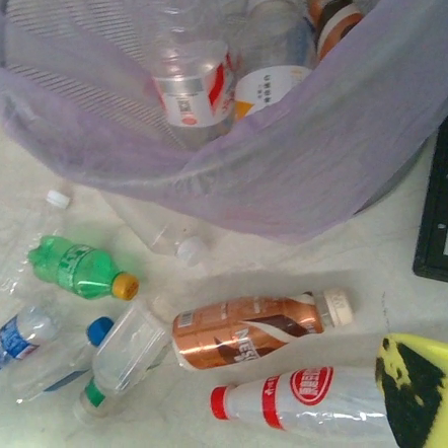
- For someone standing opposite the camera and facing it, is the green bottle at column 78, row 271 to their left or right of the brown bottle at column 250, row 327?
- Right.
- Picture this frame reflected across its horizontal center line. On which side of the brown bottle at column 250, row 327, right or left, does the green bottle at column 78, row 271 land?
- Left.
